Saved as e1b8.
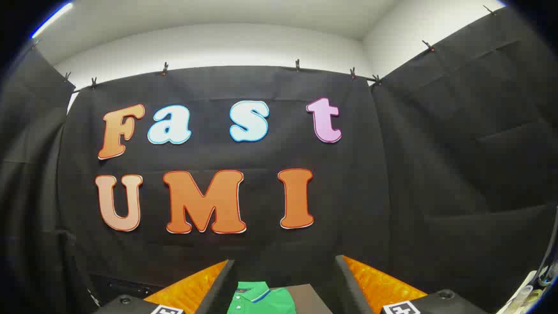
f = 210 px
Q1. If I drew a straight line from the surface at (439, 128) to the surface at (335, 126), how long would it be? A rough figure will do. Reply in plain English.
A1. Around 58 cm, point to point.

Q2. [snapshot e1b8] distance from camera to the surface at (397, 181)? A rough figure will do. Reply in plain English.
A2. Somewhere near 105 cm.

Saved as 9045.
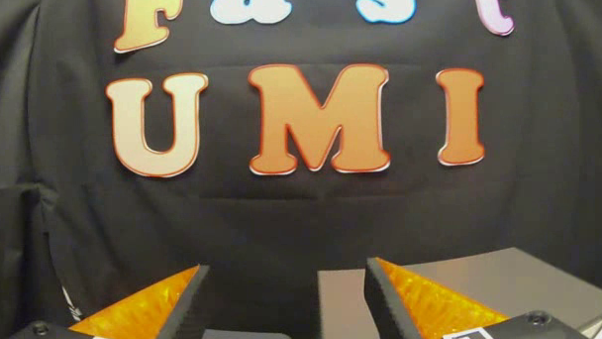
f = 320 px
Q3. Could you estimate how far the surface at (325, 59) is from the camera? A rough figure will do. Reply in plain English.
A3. Estimated at 79 cm.

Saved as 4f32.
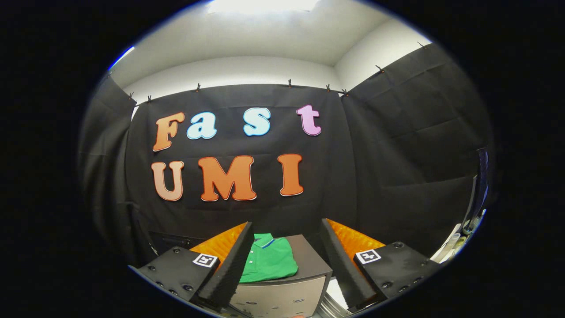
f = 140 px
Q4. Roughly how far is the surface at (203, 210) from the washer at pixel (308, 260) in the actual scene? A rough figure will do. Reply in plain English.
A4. Approximately 73 cm.

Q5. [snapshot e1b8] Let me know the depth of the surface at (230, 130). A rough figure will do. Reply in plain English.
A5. It's roughly 99 cm from the lens.

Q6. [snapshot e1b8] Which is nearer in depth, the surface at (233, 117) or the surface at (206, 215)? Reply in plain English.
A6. I'd say the surface at (206, 215).

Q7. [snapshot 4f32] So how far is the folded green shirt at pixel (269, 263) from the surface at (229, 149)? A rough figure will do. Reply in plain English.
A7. Looks like 77 cm.

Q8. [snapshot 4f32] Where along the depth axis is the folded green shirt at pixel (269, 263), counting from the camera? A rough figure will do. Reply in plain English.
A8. That's 34 cm.

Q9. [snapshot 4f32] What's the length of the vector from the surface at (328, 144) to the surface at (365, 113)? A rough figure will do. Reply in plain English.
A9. Roughly 49 cm in a straight line.

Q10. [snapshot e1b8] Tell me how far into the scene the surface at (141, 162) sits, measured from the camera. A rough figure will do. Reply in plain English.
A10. I'd estimate 85 cm.

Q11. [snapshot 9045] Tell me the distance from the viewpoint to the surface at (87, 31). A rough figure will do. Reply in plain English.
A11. 80 cm.

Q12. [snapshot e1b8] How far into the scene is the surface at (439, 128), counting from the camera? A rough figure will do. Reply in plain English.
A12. The camera is 85 cm from the surface at (439, 128).

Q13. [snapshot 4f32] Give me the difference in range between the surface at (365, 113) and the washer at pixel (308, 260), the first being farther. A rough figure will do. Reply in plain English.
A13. By about 69 cm.

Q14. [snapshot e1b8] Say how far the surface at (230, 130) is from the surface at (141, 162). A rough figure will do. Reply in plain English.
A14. roughly 47 cm

